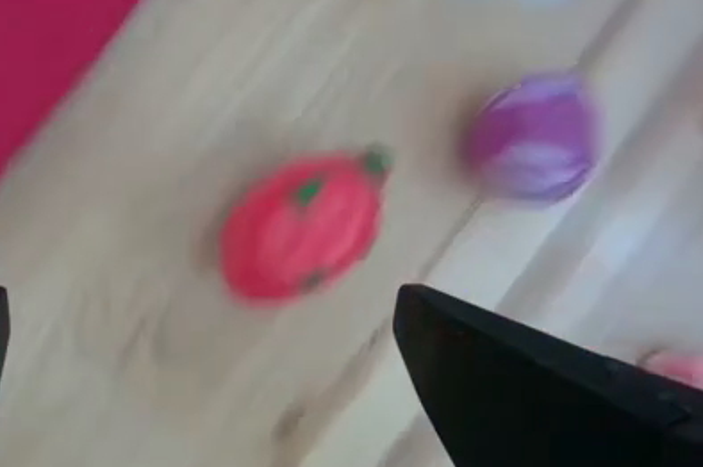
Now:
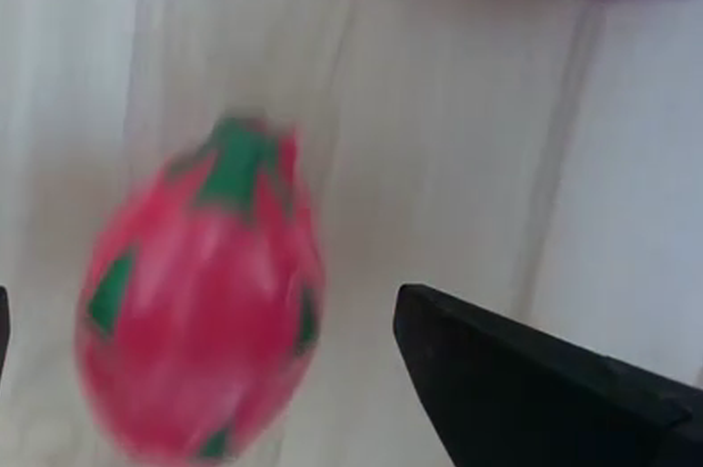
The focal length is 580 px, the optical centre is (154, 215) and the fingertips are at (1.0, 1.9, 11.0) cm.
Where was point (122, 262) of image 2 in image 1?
[319, 186]
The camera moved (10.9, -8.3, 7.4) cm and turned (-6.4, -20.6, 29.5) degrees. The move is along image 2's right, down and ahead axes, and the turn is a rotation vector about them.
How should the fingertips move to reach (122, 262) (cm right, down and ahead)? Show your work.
Same point in image 1: (319, 186)
Lens distortion: small
Without the rotation = (319, 186) rotated by (6.4, 20.6, -29.5) degrees = (514, -43)
Disparity in x = 514 − 122 = 392 px
Pixels from centre = 514 − 154 = 360 px
Depth = (focal length × move right − pixels from centre × move ahead) ÷ disparity = (580 × 10.9 − 360 × 7.4) ÷ 392 = (6322 − 2664) ÷ 392 = 3658 ÷ 392 = 9.3 cm
Right of the camera = (x − centre x) × depth ÷ focal length = (122 − 154) × 9.3 ÷ 580 = -0.5 cm
Down from the camera = (y − centre y) × depth ÷ focal length = (262 − 215) × 9.3 ÷ 580 = 0.8 cm
From the fingertips = (right, down, depth) − fingertips = (-0.5, 0.8, 9.3) − (1.0, 1.9, 11.0) = (-1.5, -1.1, -1.7) cm
Between the fingers? maybe
